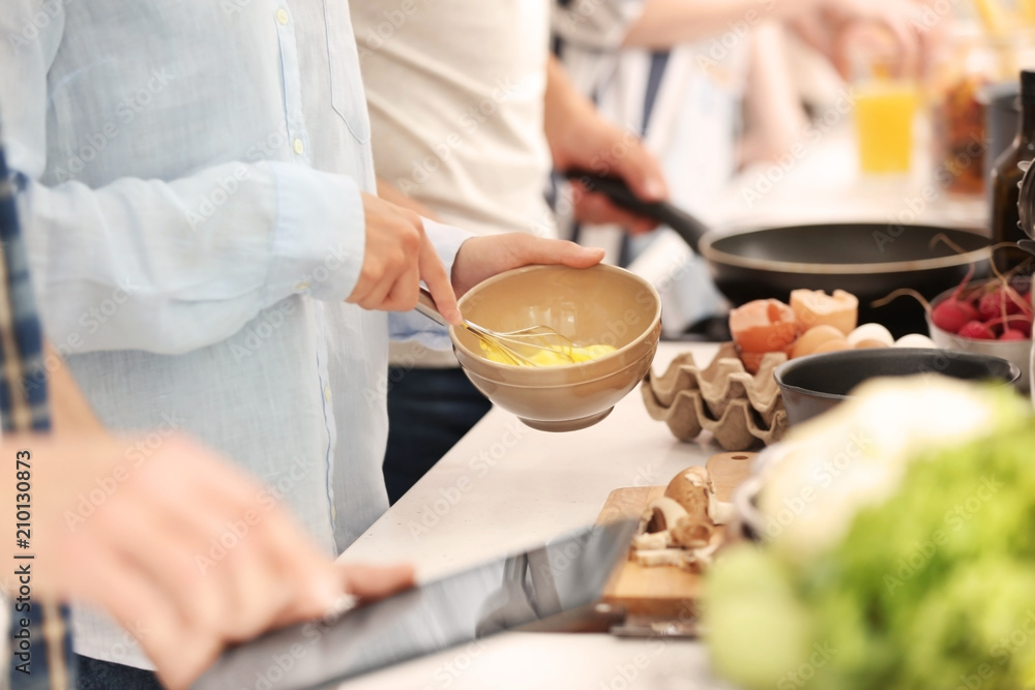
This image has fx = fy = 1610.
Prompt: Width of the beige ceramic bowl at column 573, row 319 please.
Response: 0.15 m

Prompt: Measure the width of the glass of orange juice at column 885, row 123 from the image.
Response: 0.07 m

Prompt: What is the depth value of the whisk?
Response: 1.18 m

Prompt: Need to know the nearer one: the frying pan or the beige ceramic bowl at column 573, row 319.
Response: the beige ceramic bowl

